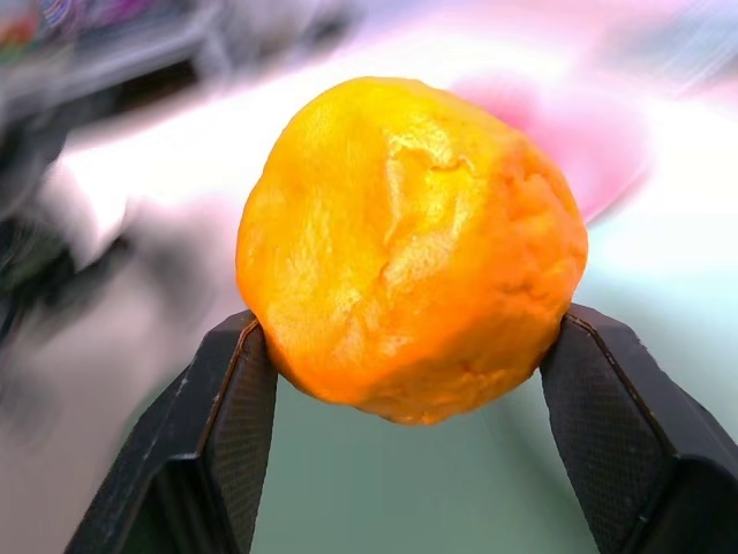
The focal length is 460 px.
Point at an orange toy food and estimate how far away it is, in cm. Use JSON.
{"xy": [411, 259], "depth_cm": 6.9}
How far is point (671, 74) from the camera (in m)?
0.339
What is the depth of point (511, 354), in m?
0.079
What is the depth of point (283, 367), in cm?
8.4
